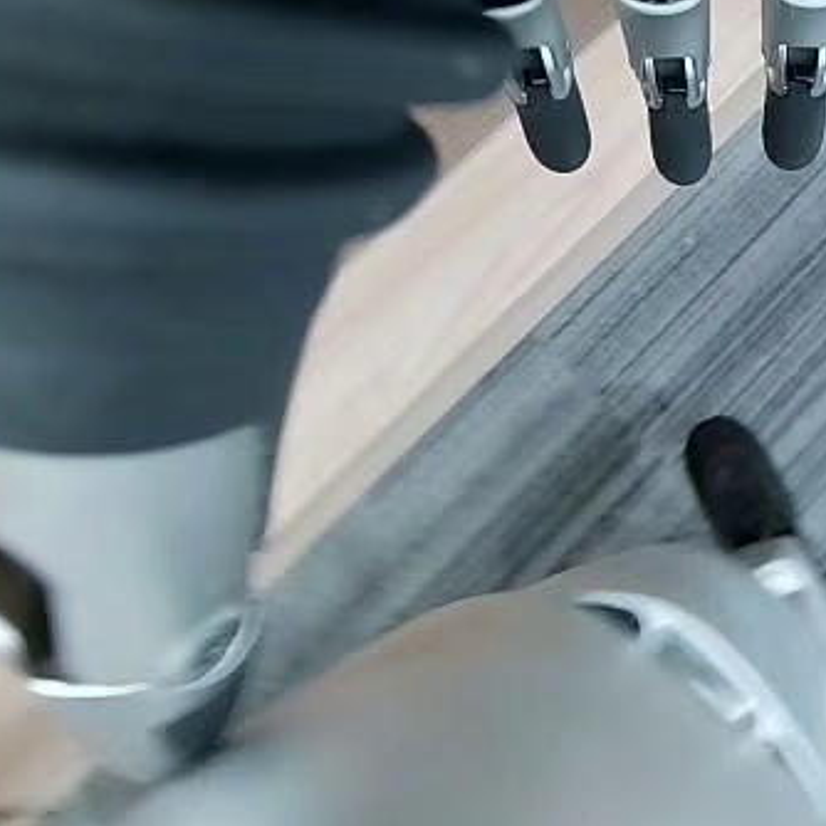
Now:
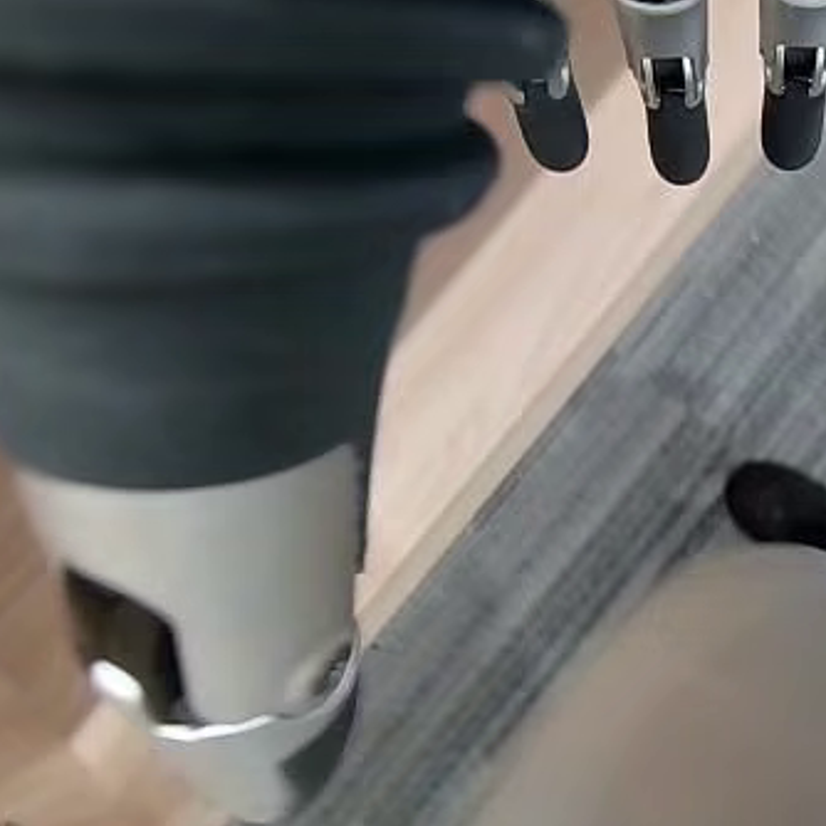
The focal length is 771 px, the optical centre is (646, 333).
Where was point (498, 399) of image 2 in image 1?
[409, 371]
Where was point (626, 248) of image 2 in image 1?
[559, 232]
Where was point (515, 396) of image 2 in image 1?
[428, 370]
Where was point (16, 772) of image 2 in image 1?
out of view
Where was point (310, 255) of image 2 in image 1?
on the gripper
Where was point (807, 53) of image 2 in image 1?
on the gripper
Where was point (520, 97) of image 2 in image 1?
on the gripper
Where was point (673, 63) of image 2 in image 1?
on the gripper
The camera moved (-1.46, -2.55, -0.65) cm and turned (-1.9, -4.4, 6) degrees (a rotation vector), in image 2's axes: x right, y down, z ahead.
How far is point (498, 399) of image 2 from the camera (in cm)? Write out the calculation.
Same point in image 1: (409, 371)
Lens distortion: small
Corrected for the turn = (409, 371) rotated by (1.9, 4.4, -6) degrees = (476, 366)
Disparity in y = 366 − 399 = -33 px
Pixels from centre = 366 − 333 = 33 px
Depth = (focal length × move down − pixels from centre × move ahead) ÷ disparity = (771 × (-2.55) − 33 × (-0.65)) ÷ (-33) = (-1966.05 − (-21.45)) ÷ (-33) = -1944.6 ÷ (-33) = 58.9 cm
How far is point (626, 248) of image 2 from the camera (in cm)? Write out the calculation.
Same point in image 1: (559, 232)
Lens distortion: small
Corrected for the turn = (559, 232) rotated by (1.9, 4.4, -6) degrees = (607, 213)
Disparity in y = 213 − 248 = -35 px
Pixels from centre = 213 − 333 = -120 px
Depth = (focal length × move down − pixels from centre × move ahead) ÷ disparity = (771 × (-2.55) − (-120) × (-0.65)) ÷ (-35) = (-1966.05 − 78) ÷ (-35) = -2044.05 ÷ (-35) = 58.4 cm
